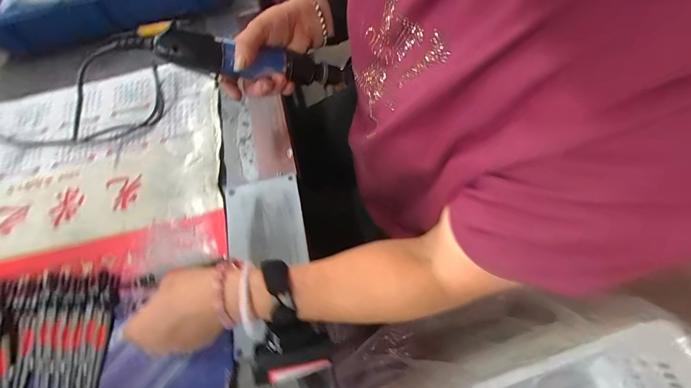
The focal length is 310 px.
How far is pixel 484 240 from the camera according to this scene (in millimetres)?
194

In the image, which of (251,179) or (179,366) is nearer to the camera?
(179,366)

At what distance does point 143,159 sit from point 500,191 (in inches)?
18.34

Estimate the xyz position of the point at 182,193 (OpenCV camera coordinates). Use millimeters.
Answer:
(-219, -1, 410)

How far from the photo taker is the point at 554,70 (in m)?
0.133

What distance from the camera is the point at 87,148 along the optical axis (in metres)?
0.446

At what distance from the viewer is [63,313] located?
0.357 metres

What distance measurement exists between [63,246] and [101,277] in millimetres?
80

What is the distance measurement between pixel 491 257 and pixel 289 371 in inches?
7.55

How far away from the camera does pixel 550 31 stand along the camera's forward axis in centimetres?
13.2

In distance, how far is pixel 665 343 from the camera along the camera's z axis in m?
0.447

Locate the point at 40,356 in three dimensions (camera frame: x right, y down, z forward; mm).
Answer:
(-345, 184, 346)

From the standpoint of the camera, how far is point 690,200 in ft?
0.384

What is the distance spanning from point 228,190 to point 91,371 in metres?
0.246

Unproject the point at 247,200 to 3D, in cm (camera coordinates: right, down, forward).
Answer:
(-12.4, 0.8, 38.8)

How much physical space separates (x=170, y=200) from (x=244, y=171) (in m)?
0.105

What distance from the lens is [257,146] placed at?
1.412ft

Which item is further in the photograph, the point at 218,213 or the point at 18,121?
the point at 18,121

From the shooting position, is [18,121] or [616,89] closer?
[616,89]

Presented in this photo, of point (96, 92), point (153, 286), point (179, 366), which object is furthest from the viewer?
point (96, 92)

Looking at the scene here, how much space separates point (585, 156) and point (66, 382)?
512 millimetres

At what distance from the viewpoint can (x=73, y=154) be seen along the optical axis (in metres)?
0.457

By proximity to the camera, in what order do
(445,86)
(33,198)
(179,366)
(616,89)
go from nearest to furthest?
(616,89)
(445,86)
(179,366)
(33,198)
